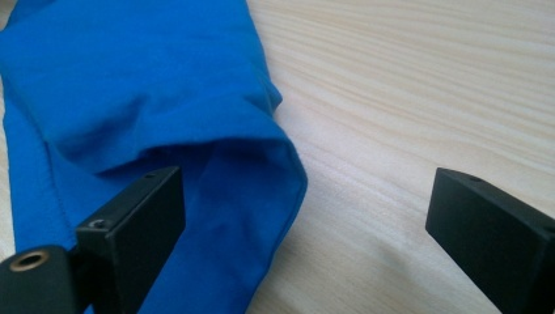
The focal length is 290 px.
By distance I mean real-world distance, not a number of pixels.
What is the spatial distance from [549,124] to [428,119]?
54 mm

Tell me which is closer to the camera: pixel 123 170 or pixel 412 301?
pixel 412 301

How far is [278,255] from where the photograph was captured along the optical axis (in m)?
0.110

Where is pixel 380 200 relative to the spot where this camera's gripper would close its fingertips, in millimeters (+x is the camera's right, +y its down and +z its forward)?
(36, 12, 10)

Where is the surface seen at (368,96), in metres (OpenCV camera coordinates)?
(0.050, -0.033, 0.155)

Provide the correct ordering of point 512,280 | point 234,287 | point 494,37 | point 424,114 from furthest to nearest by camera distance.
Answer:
point 494,37 → point 424,114 → point 234,287 → point 512,280

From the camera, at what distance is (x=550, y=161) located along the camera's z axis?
0.409ft

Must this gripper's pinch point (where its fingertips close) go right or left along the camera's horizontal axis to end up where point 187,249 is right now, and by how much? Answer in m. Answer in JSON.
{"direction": "left", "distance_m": 0.041}

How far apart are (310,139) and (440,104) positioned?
2.79 inches

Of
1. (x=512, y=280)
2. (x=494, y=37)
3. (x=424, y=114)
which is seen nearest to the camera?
(x=512, y=280)

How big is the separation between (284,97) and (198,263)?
99 mm

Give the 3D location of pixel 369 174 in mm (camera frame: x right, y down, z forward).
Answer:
(42, 8, 130)

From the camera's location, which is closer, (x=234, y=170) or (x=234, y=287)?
(x=234, y=287)

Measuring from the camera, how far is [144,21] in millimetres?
197

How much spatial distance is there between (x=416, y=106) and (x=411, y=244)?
0.073 metres

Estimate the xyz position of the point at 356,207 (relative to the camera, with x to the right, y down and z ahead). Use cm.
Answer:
(3.4, 2.2, 12.2)

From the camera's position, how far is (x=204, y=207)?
0.114 meters

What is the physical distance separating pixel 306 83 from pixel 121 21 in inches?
5.61

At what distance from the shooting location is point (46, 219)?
12.0cm

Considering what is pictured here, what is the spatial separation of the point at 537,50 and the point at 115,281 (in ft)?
0.742

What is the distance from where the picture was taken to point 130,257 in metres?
0.063

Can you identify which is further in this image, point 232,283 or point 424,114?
point 424,114

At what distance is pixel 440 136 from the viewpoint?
0.449ft

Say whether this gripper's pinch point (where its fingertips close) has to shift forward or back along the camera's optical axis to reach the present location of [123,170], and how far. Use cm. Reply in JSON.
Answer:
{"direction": "forward", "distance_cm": 2.4}

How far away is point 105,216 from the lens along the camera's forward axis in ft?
0.203

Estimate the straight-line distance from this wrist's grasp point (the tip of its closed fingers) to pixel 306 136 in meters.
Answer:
0.037

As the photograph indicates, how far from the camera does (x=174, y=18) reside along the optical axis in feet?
0.642
